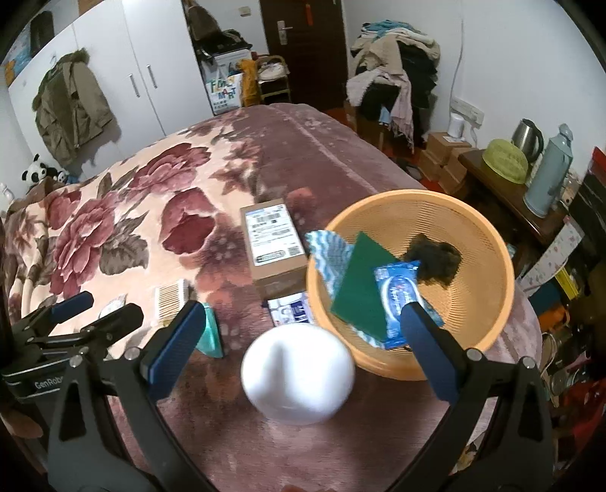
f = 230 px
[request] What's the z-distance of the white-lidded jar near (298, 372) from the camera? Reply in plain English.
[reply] Looks like 17.3 cm.
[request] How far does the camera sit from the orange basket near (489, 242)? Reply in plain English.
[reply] Close to 24.6 cm.
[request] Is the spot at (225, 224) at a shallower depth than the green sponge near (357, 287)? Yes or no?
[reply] no
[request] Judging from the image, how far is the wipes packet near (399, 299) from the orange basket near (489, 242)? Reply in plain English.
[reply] Straight line: 15.7 cm.
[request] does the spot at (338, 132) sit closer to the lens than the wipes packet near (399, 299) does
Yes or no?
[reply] no
